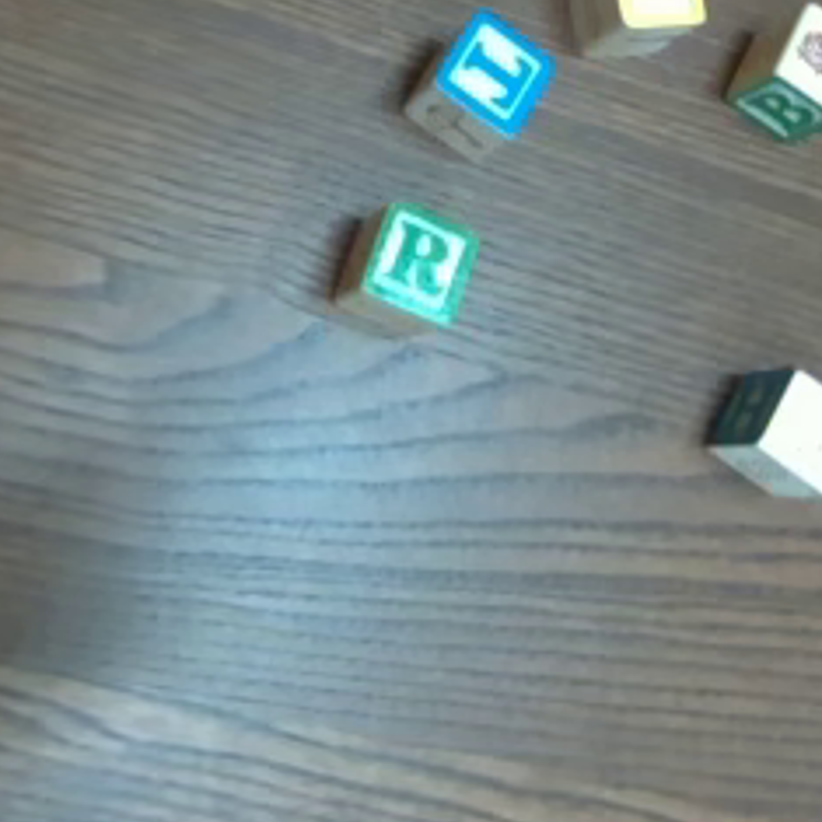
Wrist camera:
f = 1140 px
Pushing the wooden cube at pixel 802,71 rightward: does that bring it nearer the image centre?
No.
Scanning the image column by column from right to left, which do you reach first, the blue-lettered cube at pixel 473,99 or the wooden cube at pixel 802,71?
The wooden cube.
